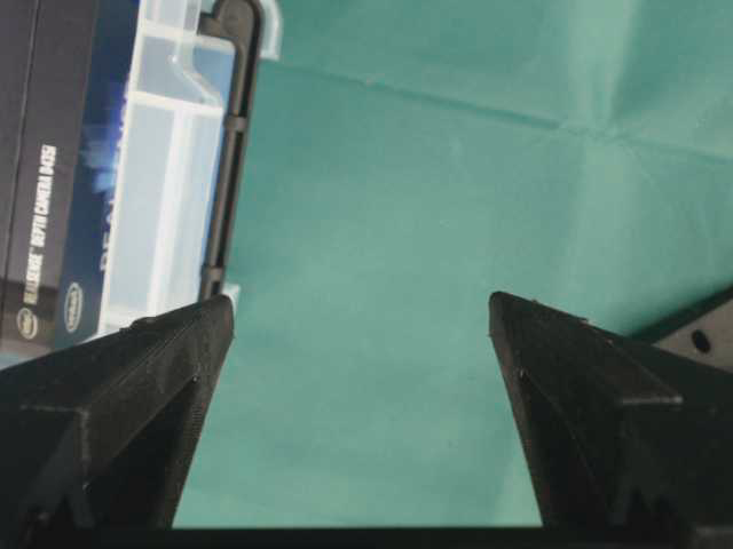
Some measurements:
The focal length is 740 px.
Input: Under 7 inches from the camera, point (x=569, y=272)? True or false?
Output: False
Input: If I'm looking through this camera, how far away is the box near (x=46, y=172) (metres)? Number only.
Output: 0.276
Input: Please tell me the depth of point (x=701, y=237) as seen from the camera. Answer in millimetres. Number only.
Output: 376
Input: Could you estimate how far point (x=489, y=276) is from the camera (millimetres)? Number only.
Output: 390
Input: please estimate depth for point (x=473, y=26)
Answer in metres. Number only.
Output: 0.365
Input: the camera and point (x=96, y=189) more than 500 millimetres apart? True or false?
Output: False
